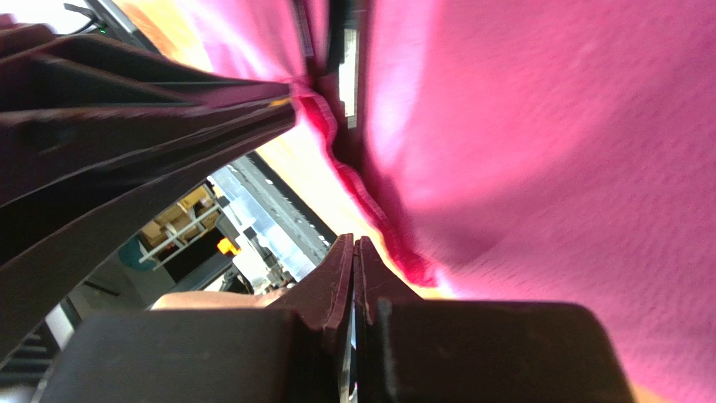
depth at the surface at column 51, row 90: 111 millimetres
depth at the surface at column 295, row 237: 381 millimetres
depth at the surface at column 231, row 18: 146 millimetres
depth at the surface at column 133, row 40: 406 millimetres
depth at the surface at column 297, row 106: 133 millimetres
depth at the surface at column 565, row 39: 53 millimetres
